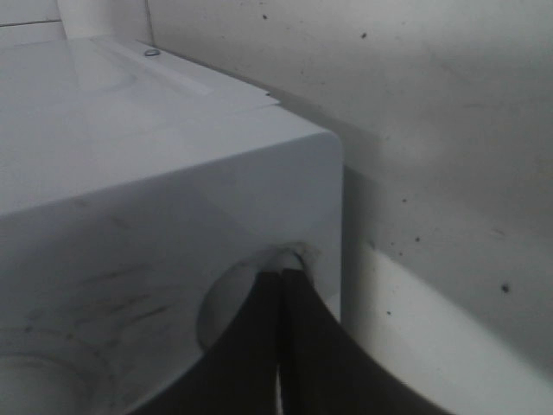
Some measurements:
Question: Give the depth of the surface at 342,135 relative to the camera. In millimeters, please.
Answer: Maybe 143 millimetres.

Question: Compute the depth of the surface at 107,333 in camera coordinates. In millimeters, please.
Answer: 97 millimetres from the camera.

Question: What's the distance between the surface at 342,135 and the surface at 107,333? In millimeters, please.
Answer: It comes to 90 millimetres.

